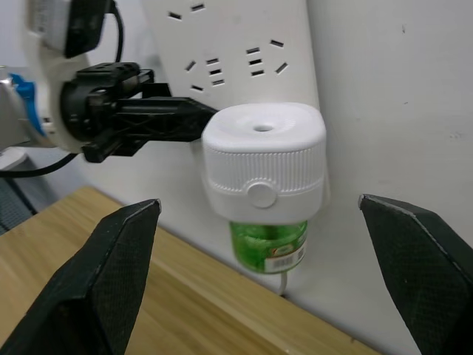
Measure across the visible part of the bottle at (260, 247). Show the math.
True span ≈ 4.7 cm
Edge pixels: (234, 247), (305, 247)
Span in the image = 305 − 234 = 71 px
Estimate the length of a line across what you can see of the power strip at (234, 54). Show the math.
True span ≈ 9.3 cm
Edge pixels: (160, 54), (312, 54)
Span in the image = 312 − 160 = 152 px
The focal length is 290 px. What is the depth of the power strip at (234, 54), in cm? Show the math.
Depth = focal length × true span ÷ span in the image = 290 × 9.3 ÷ 152 = 17.7 cm
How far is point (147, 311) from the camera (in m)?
0.399
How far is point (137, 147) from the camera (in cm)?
21.2
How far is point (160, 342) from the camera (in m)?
0.363
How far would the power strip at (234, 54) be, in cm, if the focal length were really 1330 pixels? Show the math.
Depth = focal length × true span ÷ span in the image = 1330 × 9.3 ÷ 152 = 81.4 cm
